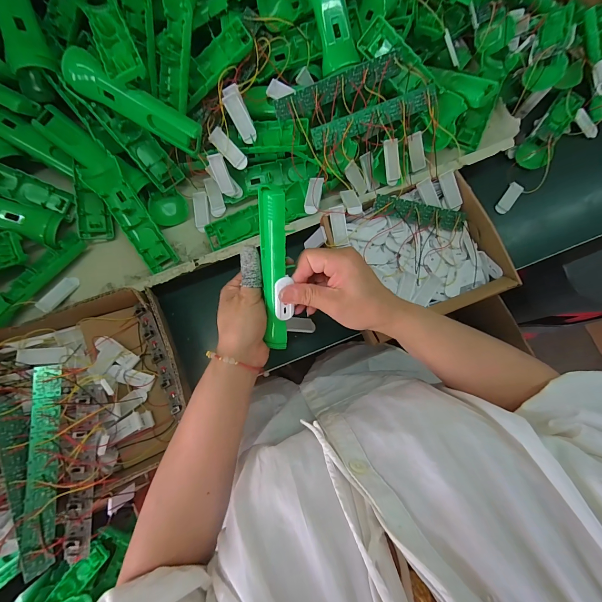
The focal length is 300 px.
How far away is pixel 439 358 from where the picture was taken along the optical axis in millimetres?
289

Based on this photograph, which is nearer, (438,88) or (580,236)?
(438,88)

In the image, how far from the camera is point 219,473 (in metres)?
0.269

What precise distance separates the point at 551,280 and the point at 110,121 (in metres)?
0.998

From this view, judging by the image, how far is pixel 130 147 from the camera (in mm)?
385

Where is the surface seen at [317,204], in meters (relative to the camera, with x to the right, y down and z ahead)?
(0.021, -0.127, 0.396)

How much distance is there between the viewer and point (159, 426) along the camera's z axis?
14.94 inches

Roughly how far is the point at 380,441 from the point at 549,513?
10.2 centimetres

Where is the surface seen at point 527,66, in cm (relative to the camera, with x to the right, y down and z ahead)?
(31.5, -32.7, 41.7)

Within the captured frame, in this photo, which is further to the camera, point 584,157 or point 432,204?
point 584,157

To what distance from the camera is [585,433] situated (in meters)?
0.200

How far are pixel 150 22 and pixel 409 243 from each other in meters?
0.408

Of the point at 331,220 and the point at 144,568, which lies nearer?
the point at 144,568

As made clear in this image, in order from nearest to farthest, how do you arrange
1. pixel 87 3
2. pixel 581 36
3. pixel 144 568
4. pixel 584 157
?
pixel 144 568 < pixel 87 3 < pixel 581 36 < pixel 584 157

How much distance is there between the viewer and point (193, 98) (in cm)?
36.7

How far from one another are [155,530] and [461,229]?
475mm

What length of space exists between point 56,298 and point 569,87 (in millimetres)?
775

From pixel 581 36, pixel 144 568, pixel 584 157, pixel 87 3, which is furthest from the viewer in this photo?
pixel 584 157

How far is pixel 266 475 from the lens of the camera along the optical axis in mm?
243

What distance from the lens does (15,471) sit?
295mm

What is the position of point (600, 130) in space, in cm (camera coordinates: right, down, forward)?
(45.4, -25.8, 45.5)

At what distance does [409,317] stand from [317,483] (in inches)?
6.35

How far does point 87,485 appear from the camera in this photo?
30.7 centimetres
